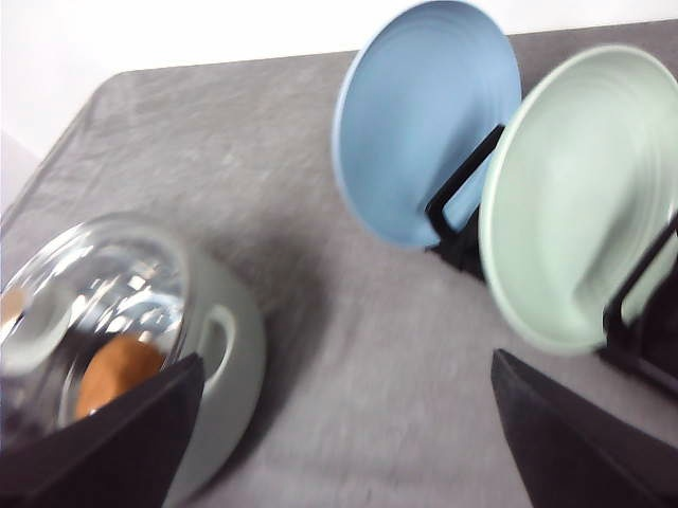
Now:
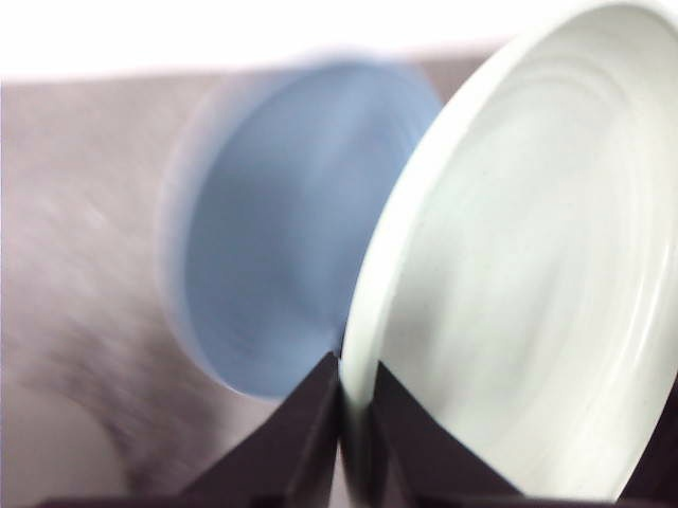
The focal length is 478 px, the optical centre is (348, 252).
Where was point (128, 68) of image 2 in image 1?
[248, 53]
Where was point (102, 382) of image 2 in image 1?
[235, 267]
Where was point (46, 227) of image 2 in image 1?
[185, 167]
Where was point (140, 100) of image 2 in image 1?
[258, 76]
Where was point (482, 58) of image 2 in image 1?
[537, 34]
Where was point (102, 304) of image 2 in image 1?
[233, 217]
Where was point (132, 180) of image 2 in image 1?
[254, 133]
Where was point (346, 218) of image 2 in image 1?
[435, 124]
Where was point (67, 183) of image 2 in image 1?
[200, 137]
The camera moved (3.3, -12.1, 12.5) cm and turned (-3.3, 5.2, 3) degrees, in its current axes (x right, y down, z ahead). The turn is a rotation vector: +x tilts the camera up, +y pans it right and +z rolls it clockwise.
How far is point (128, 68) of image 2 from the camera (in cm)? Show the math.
Match in image 1: (248, 53)
Lens distortion: small
Corrected for the turn = (248, 53) rotated by (3.3, -5.2, -3) degrees = (187, 21)
Shift in x = 187 - 128 = 59 px
Pixels from centre = 187 - 348 = -161 px
Depth = (focal length × move right - pixels from centre × move ahead) / shift = (478 × 3.3 - (-161) × 12.5) / 59 = (1577.4 - (-2012.5)) / 59 = 3589.9 / 59 = 60.8 cm
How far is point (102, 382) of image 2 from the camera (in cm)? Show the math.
Match in image 1: (235, 267)
Lens distortion: small
Corrected for the turn = (235, 267) rotated by (3.3, -5.2, -3) degrees = (188, 247)
Shift in y = 247 - 382 = -135 px
Pixels from centre = 247 - 252 = -5 px
Depth = (focal length × move down - pixels from centre × move ahead) / shift = (478 × (-12.1) - (-5) × 12.5) / (-135) = (-5783.8 - (-62.5)) / (-135) = -5721.3 / (-135) = 42.4 cm
